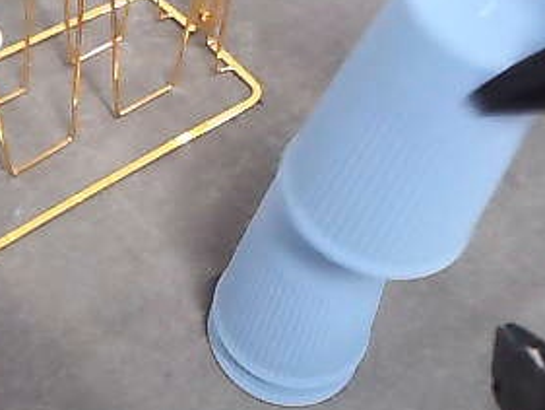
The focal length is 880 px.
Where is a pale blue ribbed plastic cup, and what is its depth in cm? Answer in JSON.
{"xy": [390, 173], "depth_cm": 30.4}
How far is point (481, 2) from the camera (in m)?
0.276
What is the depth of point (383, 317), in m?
0.494
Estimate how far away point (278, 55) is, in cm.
62.2
